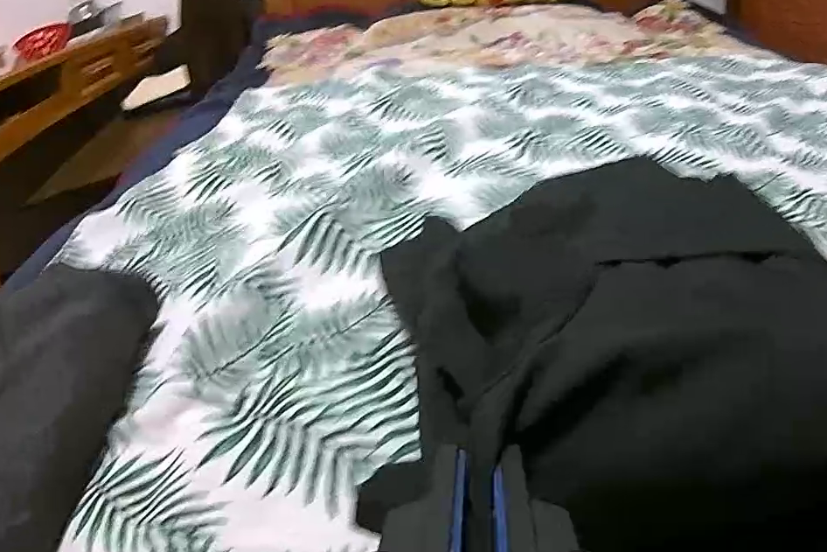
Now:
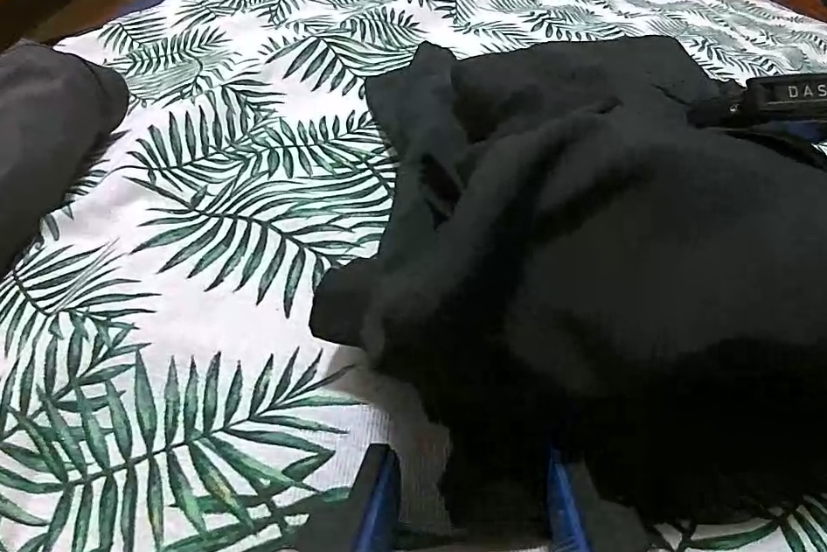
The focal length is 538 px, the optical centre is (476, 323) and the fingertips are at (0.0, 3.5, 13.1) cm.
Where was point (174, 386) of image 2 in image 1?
out of view
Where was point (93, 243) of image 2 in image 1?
[160, 452]
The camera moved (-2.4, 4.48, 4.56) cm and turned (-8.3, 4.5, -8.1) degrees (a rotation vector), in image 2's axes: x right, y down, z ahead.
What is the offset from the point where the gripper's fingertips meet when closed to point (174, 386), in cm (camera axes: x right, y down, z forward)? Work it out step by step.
In image 1: out of view, so can't triangulate
Depth by eye ≈ 14.7 cm
Right of the camera ≈ -9.4 cm
Down from the camera ≈ 1.9 cm
Offset = (right, down, depth) - fingertips = (-9.4, 1.9, 14.7) - (0.0, 3.5, 13.1) = (-9.4, -1.6, 1.6) cm
Between the fingers? no
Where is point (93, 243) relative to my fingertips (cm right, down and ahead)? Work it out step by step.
In image 1: (160, 452)
Lens distortion: too large to triangulate
Depth by eye ≈ 19.4 cm
Right of the camera ≈ -17.1 cm
Down from the camera ≈ -3.6 cm
Offset = (right, down, depth) - fingertips = (-17.1, -3.6, 19.4) - (0.0, 3.5, 13.1) = (-17.1, -7.1, 6.3) cm
Between the fingers? no
